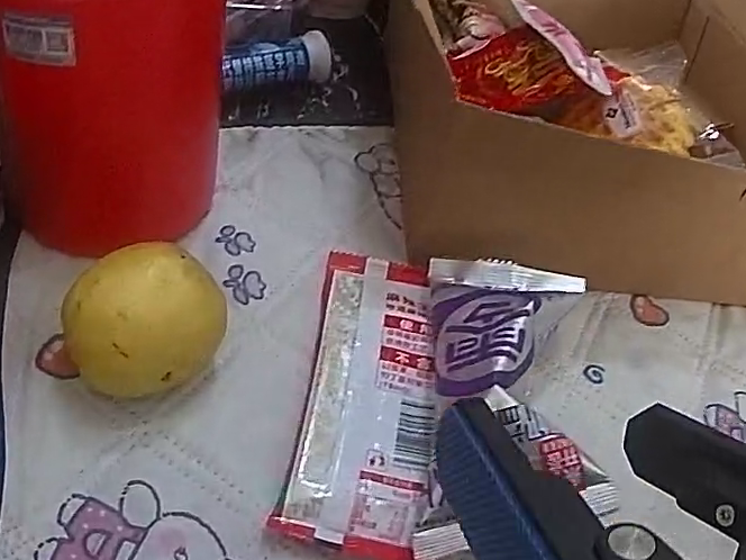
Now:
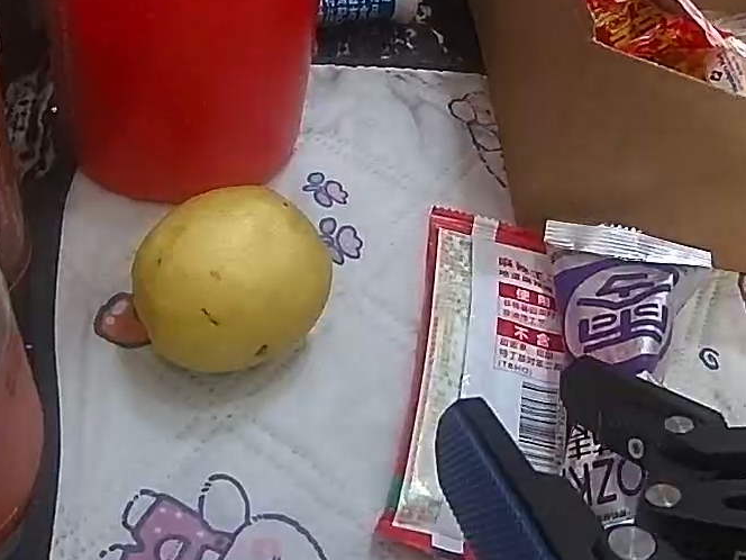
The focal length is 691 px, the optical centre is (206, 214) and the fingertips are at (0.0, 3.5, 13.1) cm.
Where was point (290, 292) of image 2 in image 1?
[184, 330]
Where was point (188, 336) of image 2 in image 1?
[107, 368]
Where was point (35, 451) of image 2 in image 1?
out of view
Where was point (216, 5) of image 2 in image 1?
[123, 94]
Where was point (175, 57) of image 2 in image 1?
[92, 138]
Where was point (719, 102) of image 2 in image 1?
[589, 145]
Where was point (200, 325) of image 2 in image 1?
[113, 358]
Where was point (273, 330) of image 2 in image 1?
[174, 360]
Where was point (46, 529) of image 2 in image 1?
out of view
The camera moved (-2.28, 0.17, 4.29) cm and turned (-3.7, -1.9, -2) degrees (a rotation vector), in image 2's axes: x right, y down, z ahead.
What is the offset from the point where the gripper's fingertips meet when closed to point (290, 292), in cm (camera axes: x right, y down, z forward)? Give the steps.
Match in image 1: (184, 330)
Lens distortion: small
Without the rotation = (184, 330) rotated by (3.7, 1.9, 2) degrees = (204, 284)
Parallax in x = 204 - 290 = -86 px
Pixels from centre = 204 - 206 = -2 px
Depth = (focal length * move right - pixels from centre * move ahead) / parallax = (691 * (-2.28) - (-2) * 4.29) / (-86) = (-1575.48 - (-8.58)) / (-86) = -1566.9 / (-86) = 18.2 cm
Right of the camera = (x - centre x) * depth / focal length = (290 - 206) * 18.2 / 691 = 2.2 cm
Down from the camera = (y - centre y) * depth / focal length = (292 - 214) * 18.2 / 691 = 2.1 cm
From the fingertips = (right, down, depth) - fingertips = (2.2, 2.1, 18.2) - (0.0, 3.5, 13.1) = (2.2, -1.4, 5.1) cm
Would closing now pinch that exact spot? no
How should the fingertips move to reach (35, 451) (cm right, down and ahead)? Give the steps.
Match in image 1: out of view, so can't triangulate
Depth: about 16.1 cm
Right of the camera: about -4.2 cm
Down from the camera: about 5.9 cm
From the fingertips = (right, down, depth) - fingertips = (-4.2, 5.9, 16.1) - (0.0, 3.5, 13.1) = (-4.2, 2.4, 3.0) cm
Would closing now pinch that exact spot? no
